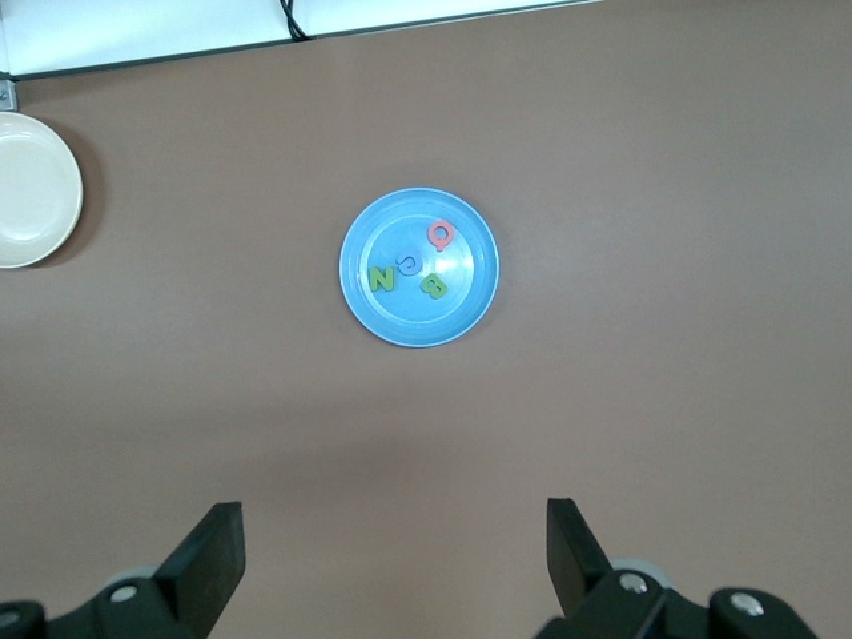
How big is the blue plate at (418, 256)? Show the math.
Real size ≈ 19.8 cm
Edge pixels: (419, 188), (419, 346)
Size in pixels = 346 - 188 = 158 px
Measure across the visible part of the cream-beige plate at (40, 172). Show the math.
Real size ≈ 17.7 cm
Edge pixels: (41, 123), (41, 258)
Size in pixels = 258 - 123 = 135 px
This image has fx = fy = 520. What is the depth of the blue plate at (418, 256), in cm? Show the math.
Distance from the camera = focal length · real size / size in pixels = 520 · 19.8 / 158 = 65.2 cm
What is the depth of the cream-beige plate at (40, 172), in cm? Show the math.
Distance from the camera = focal length · real size / size in pixels = 520 · 17.7 / 135 = 68.2 cm
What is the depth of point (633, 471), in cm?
65.2
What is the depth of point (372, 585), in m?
0.665
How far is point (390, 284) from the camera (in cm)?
65.8
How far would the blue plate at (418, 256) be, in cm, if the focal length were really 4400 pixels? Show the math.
Distance from the camera = focal length · real size / size in pixels = 4400 · 19.8 / 158 = 551.4 cm
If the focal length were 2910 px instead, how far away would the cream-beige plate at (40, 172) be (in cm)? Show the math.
Distance from the camera = focal length · real size / size in pixels = 2910 · 17.7 / 135 = 381.5 cm
